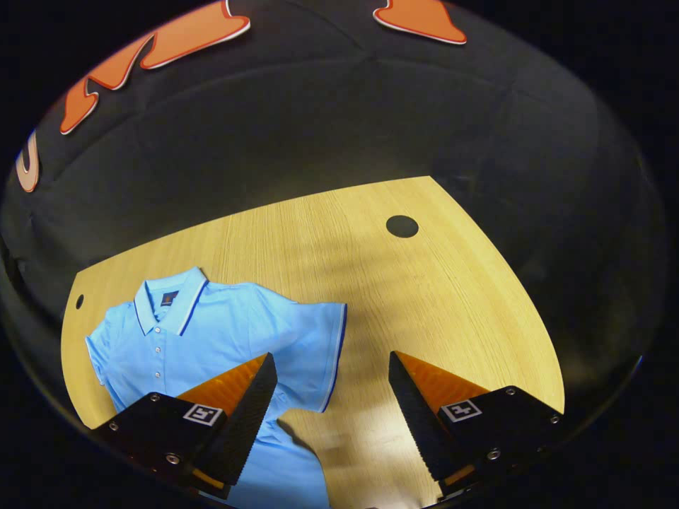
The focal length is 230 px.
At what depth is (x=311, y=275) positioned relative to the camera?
11.64 inches

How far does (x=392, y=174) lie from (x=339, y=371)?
38.6 cm

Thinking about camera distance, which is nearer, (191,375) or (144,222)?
(191,375)

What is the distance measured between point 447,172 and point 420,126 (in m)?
0.15

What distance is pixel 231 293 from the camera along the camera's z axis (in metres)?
0.28

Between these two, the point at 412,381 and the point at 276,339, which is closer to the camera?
the point at 412,381

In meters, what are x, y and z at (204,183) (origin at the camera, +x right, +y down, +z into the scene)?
(-0.223, -0.138, 0.316)

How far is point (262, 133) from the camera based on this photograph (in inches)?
10.69

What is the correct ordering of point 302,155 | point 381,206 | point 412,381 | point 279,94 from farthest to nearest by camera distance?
point 381,206 → point 302,155 → point 279,94 → point 412,381

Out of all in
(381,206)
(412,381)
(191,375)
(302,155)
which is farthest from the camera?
(381,206)

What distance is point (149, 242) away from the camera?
0.38 metres

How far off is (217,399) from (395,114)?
1.349 ft

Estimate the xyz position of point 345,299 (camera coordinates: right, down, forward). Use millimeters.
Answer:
(8, 61, 267)

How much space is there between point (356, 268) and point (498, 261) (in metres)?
0.21

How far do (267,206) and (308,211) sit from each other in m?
0.09

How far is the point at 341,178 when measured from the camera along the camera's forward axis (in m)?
0.39

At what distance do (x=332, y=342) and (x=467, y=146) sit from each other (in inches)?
17.99

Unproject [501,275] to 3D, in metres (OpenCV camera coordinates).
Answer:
(0.227, 0.031, 0.258)

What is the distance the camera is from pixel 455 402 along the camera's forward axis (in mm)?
72

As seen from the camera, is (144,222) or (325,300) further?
(144,222)

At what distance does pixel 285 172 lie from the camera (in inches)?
13.80

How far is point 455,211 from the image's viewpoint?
355mm

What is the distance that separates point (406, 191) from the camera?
398 millimetres
